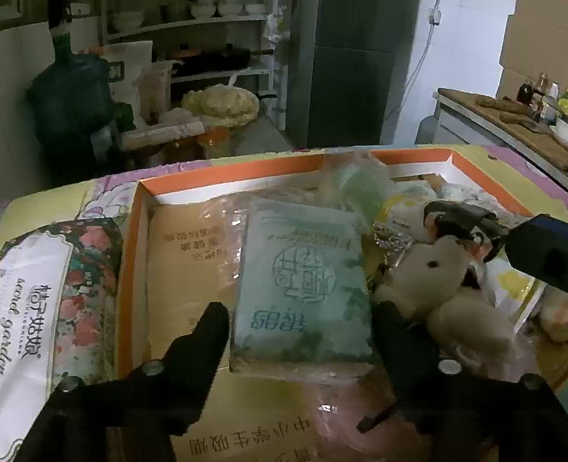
Please tell me the depth of the surface at (147, 368) as seen from the camera. I need it in inches. 3 inches
checking depth order, the surface at (142, 409) or the surface at (294, 51) nearer the camera? The surface at (142, 409)
For this image, is the camera closer to the surface at (323, 238) or not, when compared with the surface at (66, 214)? Yes
